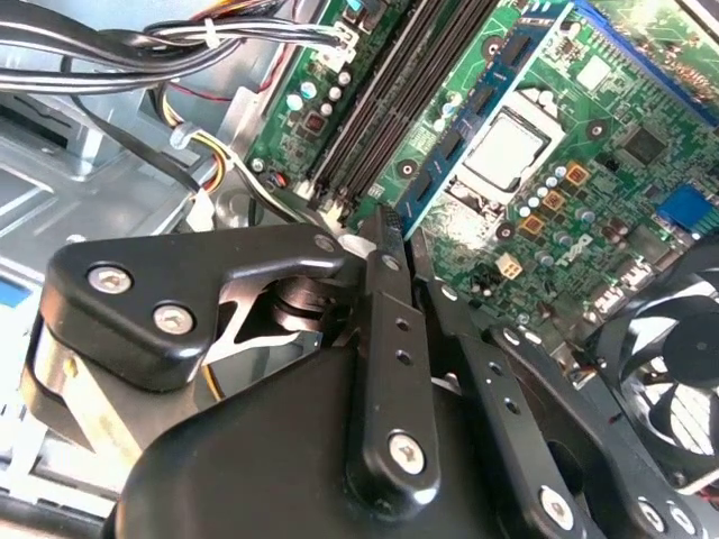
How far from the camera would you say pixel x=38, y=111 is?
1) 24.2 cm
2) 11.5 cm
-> 1) 24.2 cm
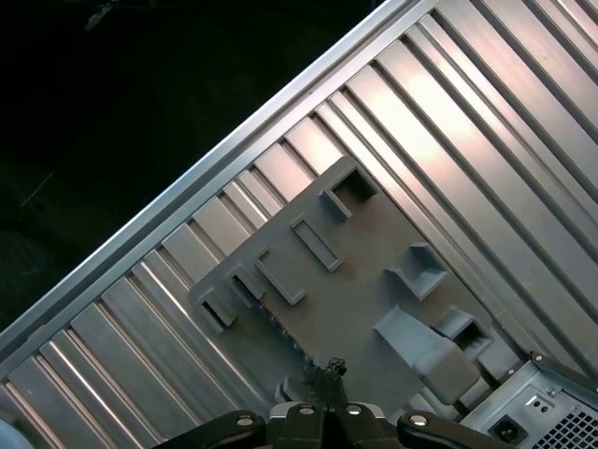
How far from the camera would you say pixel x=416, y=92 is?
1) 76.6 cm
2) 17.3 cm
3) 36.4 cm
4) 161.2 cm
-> 3) 36.4 cm
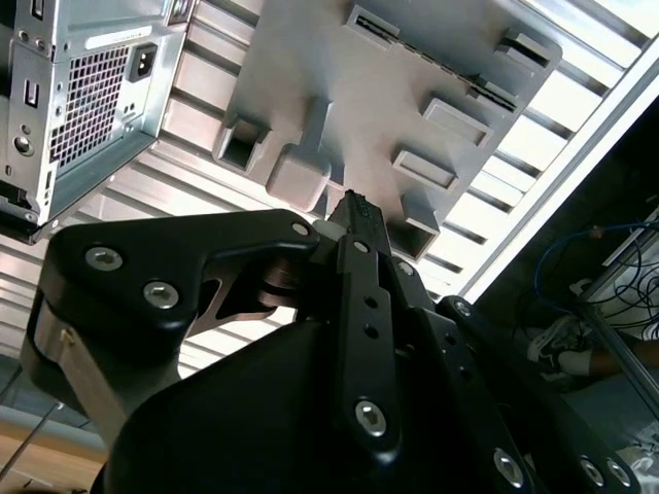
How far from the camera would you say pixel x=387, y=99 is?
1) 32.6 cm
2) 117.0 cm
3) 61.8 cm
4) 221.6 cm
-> 1) 32.6 cm
